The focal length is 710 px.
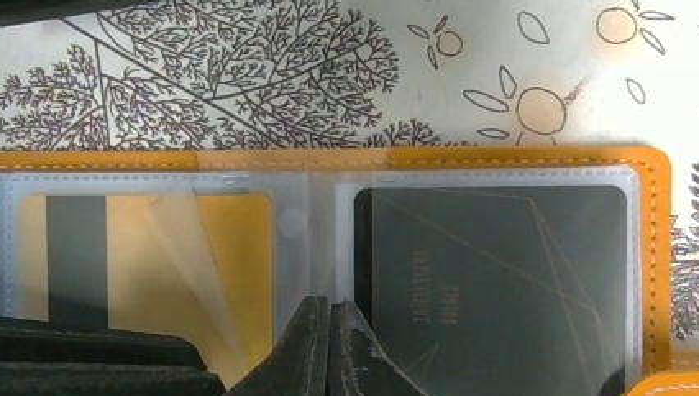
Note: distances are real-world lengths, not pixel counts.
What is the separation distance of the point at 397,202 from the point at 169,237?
1.94 inches

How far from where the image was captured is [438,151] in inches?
6.09

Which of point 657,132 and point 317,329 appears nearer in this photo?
point 317,329

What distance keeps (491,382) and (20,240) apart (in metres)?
0.105

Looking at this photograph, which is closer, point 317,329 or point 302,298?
point 317,329

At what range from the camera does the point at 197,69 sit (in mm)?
160

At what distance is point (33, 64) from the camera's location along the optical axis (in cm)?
16.2

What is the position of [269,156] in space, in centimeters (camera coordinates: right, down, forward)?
(-1.8, -0.9, 15.8)

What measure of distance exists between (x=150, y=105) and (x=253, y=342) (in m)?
0.058

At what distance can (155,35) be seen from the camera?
0.161 m

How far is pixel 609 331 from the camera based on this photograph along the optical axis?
14.6 centimetres

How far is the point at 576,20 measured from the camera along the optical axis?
15.5 centimetres

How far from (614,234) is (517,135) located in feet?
0.095

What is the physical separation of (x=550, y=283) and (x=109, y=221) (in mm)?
95

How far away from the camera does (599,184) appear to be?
150mm

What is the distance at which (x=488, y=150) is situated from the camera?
0.154 metres

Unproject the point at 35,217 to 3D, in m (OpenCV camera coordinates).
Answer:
(-0.068, 0.004, 0.152)

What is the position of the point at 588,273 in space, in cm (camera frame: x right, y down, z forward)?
(4.9, 1.6, 14.7)

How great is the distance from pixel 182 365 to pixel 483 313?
2.45 inches

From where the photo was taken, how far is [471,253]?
0.149 m
